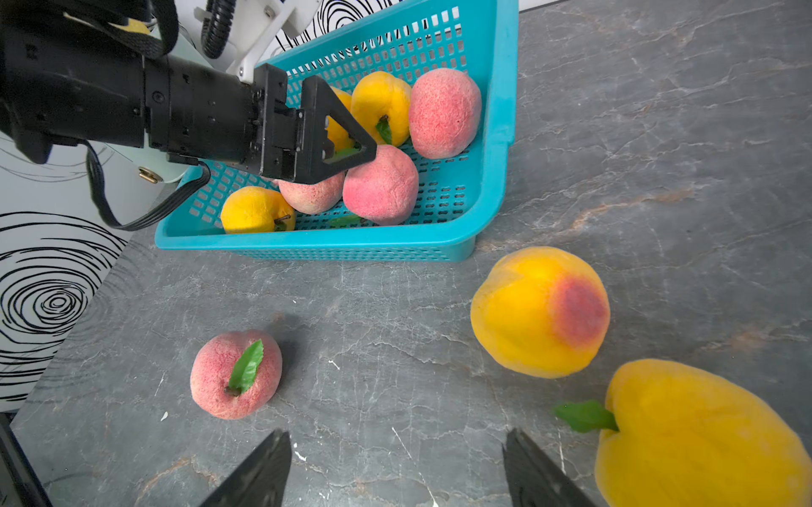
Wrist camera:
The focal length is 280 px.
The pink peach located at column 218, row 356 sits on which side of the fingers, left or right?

left

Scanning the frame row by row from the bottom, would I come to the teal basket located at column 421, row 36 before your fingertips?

no

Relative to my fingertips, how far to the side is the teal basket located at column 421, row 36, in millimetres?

right 22 mm

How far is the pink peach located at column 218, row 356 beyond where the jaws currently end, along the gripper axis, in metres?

around 0.114 m

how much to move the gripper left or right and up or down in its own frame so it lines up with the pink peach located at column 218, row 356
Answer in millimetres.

left 153 mm / down 92 mm

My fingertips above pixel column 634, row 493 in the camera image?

yes

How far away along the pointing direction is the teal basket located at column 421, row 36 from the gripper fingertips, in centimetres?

around 30.6 cm

